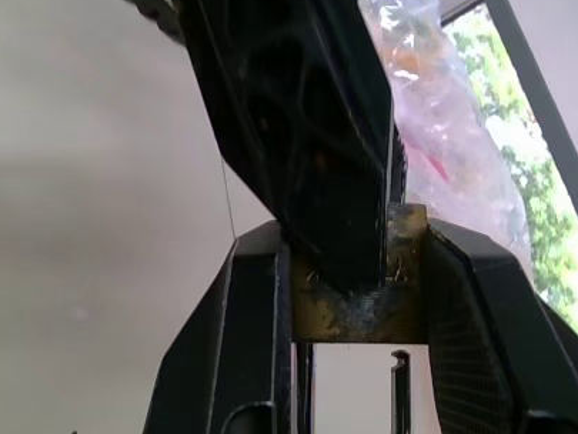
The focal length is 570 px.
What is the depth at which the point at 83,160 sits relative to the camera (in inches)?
9.50

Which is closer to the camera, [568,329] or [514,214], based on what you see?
[568,329]

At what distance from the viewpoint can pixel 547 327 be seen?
0.219 feet

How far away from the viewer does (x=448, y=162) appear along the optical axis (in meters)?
0.48

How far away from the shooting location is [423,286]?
9.3 centimetres

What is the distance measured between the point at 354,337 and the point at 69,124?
0.20m

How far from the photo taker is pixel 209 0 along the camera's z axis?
8.5 cm

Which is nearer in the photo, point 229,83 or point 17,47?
point 229,83

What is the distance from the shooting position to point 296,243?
0.296 ft

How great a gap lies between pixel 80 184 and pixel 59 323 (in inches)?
2.43

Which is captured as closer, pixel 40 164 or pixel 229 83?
pixel 229 83

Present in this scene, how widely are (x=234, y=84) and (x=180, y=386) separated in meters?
0.05

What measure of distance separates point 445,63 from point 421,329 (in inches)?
20.91

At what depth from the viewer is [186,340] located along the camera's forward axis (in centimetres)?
6.7

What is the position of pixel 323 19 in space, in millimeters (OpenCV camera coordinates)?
(5, -29, 82)

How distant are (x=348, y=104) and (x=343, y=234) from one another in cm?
2.0

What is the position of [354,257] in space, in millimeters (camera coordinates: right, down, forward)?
(10, 6, 89)

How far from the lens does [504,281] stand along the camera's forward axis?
0.07 metres

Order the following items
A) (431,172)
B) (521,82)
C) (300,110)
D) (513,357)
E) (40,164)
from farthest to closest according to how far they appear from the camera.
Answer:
(521,82), (431,172), (40,164), (300,110), (513,357)

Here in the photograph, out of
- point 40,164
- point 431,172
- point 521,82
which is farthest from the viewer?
point 521,82

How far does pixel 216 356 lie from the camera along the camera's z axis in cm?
6.5

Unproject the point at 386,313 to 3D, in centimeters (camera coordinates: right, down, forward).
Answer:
(1.6, 1.6, 9.2)
